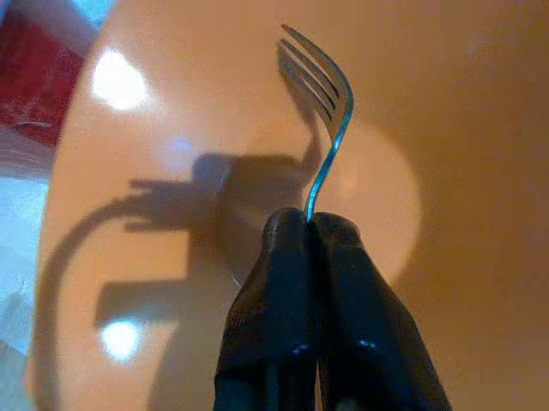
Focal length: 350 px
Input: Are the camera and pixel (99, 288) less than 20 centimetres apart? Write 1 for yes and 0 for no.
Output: 1
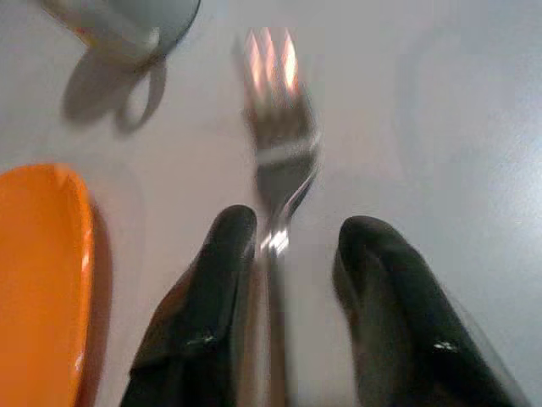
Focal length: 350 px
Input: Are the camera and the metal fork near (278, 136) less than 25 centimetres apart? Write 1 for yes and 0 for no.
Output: 1
